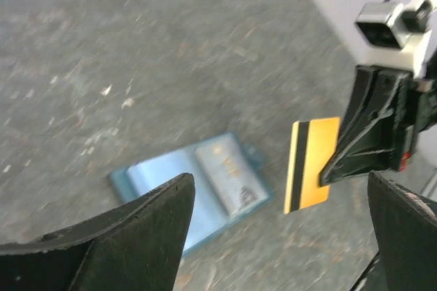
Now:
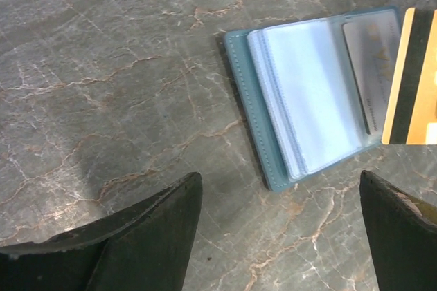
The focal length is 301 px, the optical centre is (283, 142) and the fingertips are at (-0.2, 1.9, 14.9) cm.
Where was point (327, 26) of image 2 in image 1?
[184, 152]
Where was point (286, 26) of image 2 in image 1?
[154, 159]
